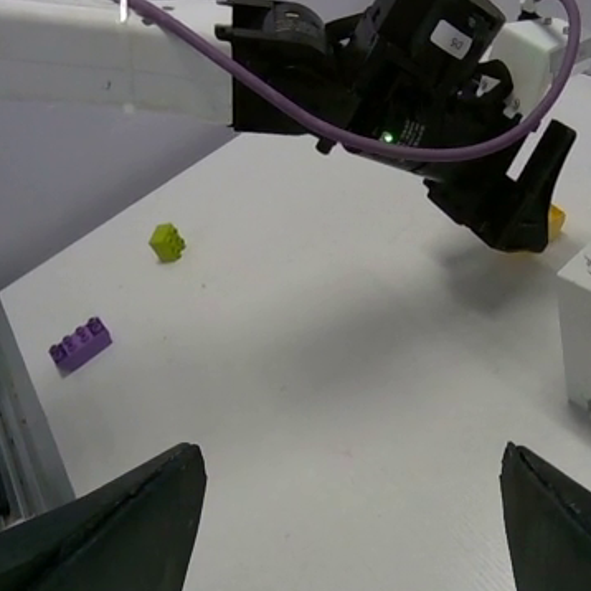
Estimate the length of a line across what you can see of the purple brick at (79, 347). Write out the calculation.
True size ≈ 6.2 cm
Edges: (56, 365), (105, 328)
Size in the image = √((105 - 56)² + (365 - 328)²) = 61 px
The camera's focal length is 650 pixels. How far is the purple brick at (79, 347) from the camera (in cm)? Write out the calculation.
Distance = focal length · true size / size in the image = 650 · 6.2 / 61 = 66.1 cm
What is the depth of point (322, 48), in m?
0.376
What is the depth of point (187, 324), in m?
0.675
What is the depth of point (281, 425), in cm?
55.3
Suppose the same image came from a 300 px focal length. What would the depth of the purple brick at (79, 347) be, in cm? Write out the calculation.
Distance = focal length · true size / size in the image = 300 · 6.2 / 61 = 30.5 cm
